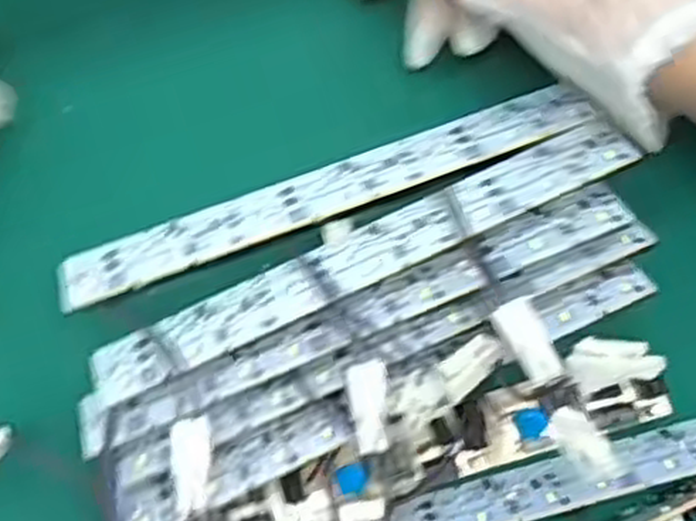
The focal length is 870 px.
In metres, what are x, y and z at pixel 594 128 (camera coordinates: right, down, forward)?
(0.085, -0.046, 0.300)

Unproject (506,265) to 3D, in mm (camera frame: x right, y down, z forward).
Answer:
(53, 1, 292)

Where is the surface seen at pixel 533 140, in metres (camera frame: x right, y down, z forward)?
(0.064, -0.042, 0.302)

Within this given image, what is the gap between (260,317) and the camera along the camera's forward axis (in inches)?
11.25

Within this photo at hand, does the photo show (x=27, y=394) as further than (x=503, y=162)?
Yes

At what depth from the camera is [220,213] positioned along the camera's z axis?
0.998 feet

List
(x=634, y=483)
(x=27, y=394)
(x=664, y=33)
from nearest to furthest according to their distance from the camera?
(x=664, y=33), (x=634, y=483), (x=27, y=394)

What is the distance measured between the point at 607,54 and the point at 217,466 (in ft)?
0.589

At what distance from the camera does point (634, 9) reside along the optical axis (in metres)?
0.263

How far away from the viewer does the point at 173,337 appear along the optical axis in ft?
0.953

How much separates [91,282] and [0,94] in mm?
70

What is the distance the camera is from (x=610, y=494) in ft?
0.954

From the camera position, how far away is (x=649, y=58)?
0.261 m

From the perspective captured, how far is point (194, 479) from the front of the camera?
0.864 feet

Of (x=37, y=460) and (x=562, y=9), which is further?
(x=37, y=460)

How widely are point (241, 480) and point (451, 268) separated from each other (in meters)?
0.098

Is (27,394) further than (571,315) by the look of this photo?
Yes

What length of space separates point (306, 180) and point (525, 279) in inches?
3.26

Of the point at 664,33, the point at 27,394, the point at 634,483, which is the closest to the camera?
the point at 664,33

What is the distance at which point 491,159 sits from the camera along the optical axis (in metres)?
0.302

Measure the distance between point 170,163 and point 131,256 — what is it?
0.080 m

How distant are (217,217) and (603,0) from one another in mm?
144

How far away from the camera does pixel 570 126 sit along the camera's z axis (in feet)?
0.989
